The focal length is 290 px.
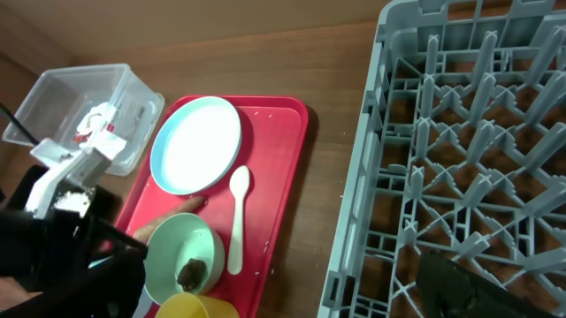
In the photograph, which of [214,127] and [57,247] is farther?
[214,127]

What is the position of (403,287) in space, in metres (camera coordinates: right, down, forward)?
(0.129, 0.134, 0.296)

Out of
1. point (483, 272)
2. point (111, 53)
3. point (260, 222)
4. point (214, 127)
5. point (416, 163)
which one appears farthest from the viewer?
point (111, 53)

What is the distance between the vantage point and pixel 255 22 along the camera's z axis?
0.555m

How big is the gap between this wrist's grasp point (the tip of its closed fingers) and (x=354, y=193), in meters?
0.191

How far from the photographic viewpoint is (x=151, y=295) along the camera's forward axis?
1.210ft

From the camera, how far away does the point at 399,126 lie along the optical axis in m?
0.363

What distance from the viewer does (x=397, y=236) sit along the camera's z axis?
318 millimetres

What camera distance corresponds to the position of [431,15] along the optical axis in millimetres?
349

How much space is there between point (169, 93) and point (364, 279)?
521mm

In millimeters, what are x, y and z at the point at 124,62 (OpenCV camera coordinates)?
(-406, -251, 741)

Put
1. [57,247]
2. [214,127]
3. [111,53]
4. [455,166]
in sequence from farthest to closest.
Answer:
[111,53]
[214,127]
[455,166]
[57,247]

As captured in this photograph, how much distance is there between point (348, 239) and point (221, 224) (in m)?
0.217

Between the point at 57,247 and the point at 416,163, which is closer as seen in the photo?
the point at 57,247

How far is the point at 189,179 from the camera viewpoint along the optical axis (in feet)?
1.585

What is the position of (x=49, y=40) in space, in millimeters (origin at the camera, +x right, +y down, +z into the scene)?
(-661, -340, 813)

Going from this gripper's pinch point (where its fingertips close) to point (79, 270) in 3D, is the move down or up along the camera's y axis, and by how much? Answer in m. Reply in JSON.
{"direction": "down", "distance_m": 0.065}

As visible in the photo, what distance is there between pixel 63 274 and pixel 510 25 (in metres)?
0.529

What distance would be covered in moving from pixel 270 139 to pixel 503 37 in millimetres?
331

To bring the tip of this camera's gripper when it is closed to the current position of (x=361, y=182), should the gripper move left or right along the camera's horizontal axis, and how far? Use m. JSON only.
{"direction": "right", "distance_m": 0.084}

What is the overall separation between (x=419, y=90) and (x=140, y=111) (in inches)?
19.20

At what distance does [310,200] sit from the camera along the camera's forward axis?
392mm

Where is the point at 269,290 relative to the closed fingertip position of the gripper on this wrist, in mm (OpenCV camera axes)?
(-14, 133, 270)

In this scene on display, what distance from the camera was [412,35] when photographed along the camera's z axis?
37.7cm

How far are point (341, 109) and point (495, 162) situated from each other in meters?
0.203

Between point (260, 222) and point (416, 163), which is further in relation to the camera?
point (260, 222)

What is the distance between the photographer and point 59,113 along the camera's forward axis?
2.246 feet
